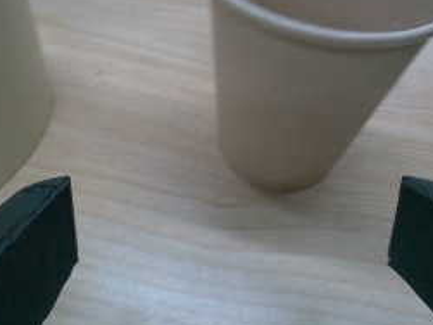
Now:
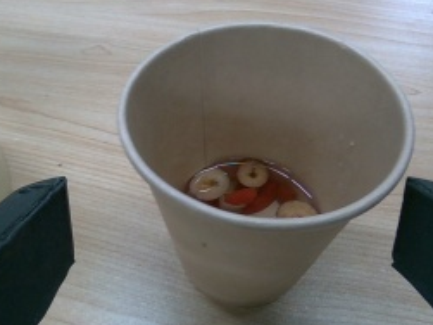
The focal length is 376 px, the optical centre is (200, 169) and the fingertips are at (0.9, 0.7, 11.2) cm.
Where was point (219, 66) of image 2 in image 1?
out of view
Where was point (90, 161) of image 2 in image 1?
[128, 71]
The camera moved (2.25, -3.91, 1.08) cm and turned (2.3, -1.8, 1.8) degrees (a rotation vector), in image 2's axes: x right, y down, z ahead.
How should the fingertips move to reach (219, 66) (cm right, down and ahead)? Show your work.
Same point in image 1: out of view, so can't triangulate
Depth by eye: about 12.8 cm
Right of the camera = (x - centre x) * depth / focal length = (219 - 200) * 12.8 / 376 = 0.6 cm
Down from the camera = (y - centre y) * depth / focal length = (66 - 169) * 12.8 / 376 = -3.5 cm
From the fingertips = (right, down, depth) - fingertips = (0.6, -3.5, 12.8) - (0.9, 0.7, 11.2) = (-0.3, -4.2, 1.6) cm
If I closed now, would that point be between the fingertips? no
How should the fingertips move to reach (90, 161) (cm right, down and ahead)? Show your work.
Same point in image 1: (128, 71)
Lens distortion: small
Without the rotation = (128, 71) rotated by (-2.3, 1.8, -1.8) degrees = (138, 90)
Disparity in y = 90 - 161 = -71 px
Pixels from centre = 90 - 169 = -79 px
Depth = (focal length * move down - pixels from centre * move ahead) / disparity = (376 * (-3.91) - (-79) * 1.08) / (-71) = (-1470.16 - (-85.32)) / (-71) = -1384.84 / (-71) = 19.5 cm
Right of the camera = (x - centre x) * depth / focal length = (90 - 200) * 19.5 / 376 = -5.7 cm
Down from the camera = (y - centre y) * depth / focal length = (161 - 169) * 19.5 / 376 = -0.4 cm
From the fingertips = (right, down, depth) - fingertips = (-5.7, -0.4, 19.5) - (0.9, 0.7, 11.2) = (-6.6, -1.1, 8.3) cm
If I closed now, would that point be between the fingertips? no
